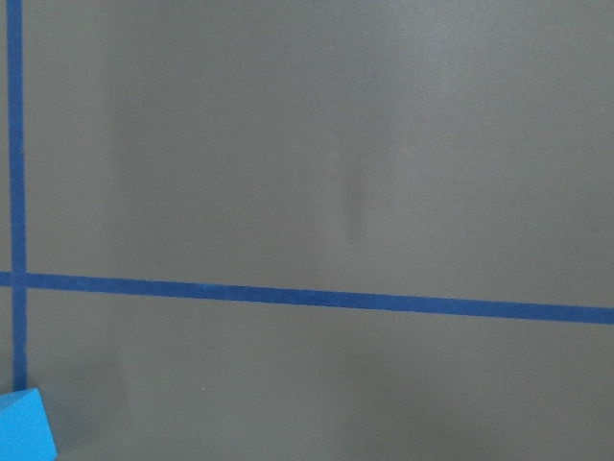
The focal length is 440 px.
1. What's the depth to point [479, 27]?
25.9 cm
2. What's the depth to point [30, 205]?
28.5 cm
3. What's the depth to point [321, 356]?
28.1 cm
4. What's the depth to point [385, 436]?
28.3 cm
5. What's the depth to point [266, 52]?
26.8 cm
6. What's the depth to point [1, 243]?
28.8 cm
